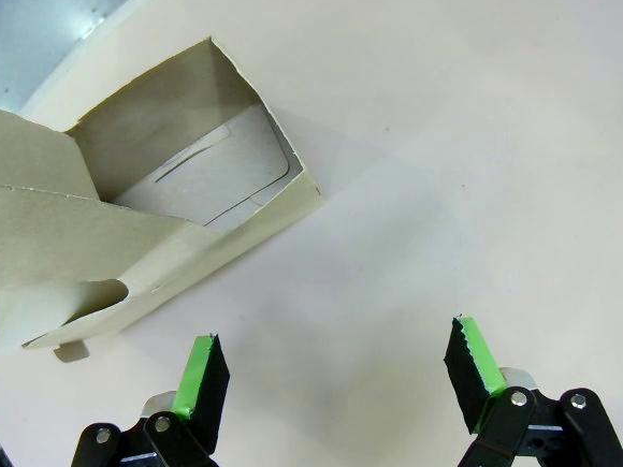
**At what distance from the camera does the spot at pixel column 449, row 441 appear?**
roughly 22.1 centimeters

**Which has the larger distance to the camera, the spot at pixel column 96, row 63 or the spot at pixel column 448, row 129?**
the spot at pixel column 96, row 63

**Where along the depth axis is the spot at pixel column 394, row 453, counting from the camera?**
roughly 22.5 centimeters

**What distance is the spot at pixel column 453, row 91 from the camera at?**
roughly 24.5 centimeters

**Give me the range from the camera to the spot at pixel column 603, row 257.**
roughly 22.0 centimeters

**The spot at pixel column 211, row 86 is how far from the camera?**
roughly 21.6 centimeters

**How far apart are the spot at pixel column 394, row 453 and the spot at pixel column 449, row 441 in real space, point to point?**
roughly 3.7 centimeters

